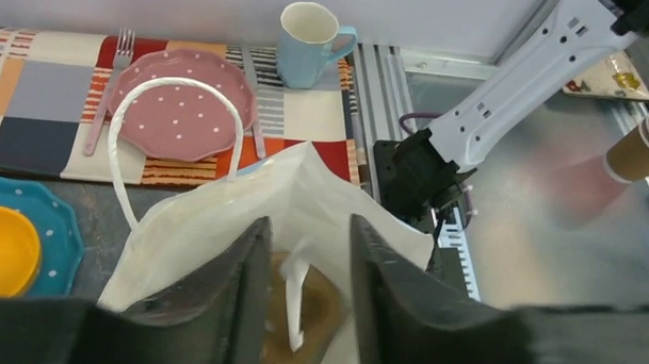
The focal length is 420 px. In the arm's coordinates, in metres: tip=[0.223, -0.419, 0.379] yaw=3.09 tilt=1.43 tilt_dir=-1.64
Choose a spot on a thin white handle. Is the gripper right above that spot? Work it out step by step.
Thin white handle: at (119, 183)
Where the gripper would land: (262, 361)
Gap right in the picture ~ -0.092 m
Gap up in the picture ~ 0.048 m
Picture right, in the arm's axes = (cos(yaw), sin(yaw)) = (cos(3.09), sin(3.09)) = (-0.999, 0.052)
Picture up, in the arm's axes = (-sin(yaw), cos(yaw)) = (-0.052, -0.999)
Move = gap right * picture right + gap up * picture up = -0.092 * (-0.999, 0.052) + 0.048 * (-0.052, -0.999) = (0.089, -0.053) m
New position = tip + move = (0.223, -0.419) + (0.089, -0.053) = (0.312, -0.472) m
Distance to move = sqrt(0.089**2 + (-0.053)**2) = 0.104 m
Lined up (within 0.02 m)? 0.104 >= 0.02, so no
